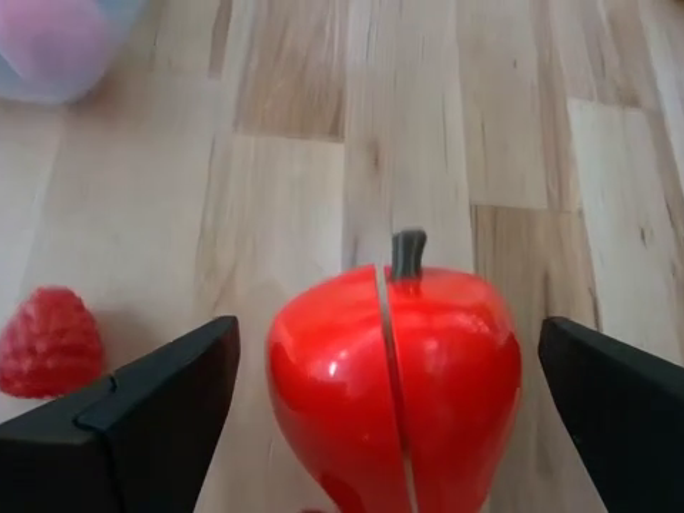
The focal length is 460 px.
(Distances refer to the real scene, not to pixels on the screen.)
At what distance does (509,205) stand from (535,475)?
86mm

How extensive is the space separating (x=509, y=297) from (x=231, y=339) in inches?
3.57

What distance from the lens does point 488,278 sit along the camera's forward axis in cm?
14.8

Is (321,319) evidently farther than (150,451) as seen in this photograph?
Yes

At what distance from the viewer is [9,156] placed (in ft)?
0.462

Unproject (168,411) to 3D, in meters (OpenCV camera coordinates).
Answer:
(-0.027, 0.025, 0.074)

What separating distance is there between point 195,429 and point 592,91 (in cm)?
18.8

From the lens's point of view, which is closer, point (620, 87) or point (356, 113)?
point (356, 113)

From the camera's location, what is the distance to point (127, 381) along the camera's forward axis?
72 millimetres

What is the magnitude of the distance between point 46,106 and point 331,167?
3.64 inches

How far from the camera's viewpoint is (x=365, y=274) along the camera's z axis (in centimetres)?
10.4

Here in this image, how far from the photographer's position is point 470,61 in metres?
0.179

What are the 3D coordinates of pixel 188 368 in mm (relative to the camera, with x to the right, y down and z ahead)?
(-26, 19, 80)

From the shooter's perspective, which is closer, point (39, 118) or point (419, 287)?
point (419, 287)

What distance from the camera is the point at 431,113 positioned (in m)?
0.168

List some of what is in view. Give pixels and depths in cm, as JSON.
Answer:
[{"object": "shiny red toy apple", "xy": [395, 374], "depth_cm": 8.4}]

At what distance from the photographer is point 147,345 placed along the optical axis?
128mm

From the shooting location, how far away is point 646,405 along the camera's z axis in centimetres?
7.2
